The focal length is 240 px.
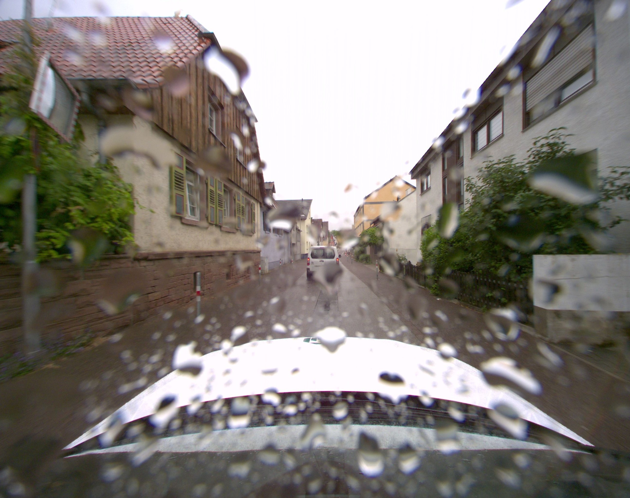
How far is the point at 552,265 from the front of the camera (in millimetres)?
3731

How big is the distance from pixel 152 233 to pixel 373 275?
11.2m

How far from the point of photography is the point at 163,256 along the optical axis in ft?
16.5

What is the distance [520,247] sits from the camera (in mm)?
4409

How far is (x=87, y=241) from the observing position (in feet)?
11.6

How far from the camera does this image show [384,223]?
86.9ft

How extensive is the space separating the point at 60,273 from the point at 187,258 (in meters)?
2.76

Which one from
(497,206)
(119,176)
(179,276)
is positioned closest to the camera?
(119,176)

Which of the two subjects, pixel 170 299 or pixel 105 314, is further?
pixel 170 299

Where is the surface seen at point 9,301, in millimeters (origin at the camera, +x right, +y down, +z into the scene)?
(-3721, 634, 2828)

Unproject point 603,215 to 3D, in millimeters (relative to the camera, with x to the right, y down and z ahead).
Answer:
(5102, -563, 4229)

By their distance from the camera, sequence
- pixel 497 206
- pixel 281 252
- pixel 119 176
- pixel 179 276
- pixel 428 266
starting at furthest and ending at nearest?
pixel 281 252 > pixel 428 266 > pixel 179 276 > pixel 497 206 > pixel 119 176

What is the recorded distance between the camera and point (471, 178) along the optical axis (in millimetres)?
5431

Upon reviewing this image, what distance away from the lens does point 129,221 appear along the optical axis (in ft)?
14.0

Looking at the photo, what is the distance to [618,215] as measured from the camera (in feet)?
13.2

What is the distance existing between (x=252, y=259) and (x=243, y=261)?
1464mm

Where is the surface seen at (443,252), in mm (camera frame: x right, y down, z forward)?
(3516, 128, 6699)

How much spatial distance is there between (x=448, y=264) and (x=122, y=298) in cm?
749

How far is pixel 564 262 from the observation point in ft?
12.1

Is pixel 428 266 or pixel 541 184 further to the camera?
pixel 428 266

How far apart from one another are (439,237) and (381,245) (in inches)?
810

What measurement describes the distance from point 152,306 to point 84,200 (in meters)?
2.36

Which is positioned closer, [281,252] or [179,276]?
[179,276]
